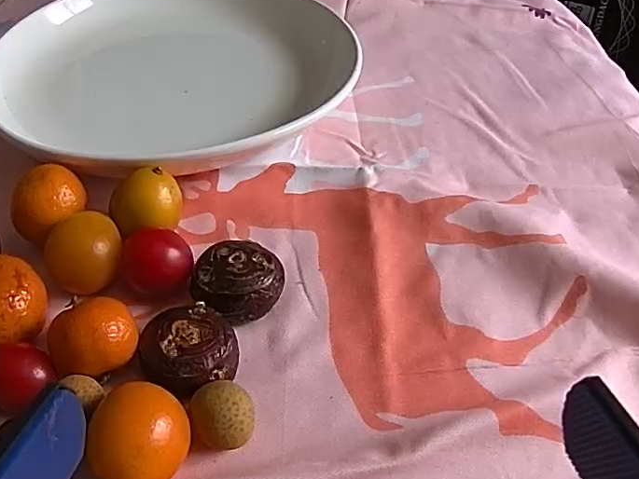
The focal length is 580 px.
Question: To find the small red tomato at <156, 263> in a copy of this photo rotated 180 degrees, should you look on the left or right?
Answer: right

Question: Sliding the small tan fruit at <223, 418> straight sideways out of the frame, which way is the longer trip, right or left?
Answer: right

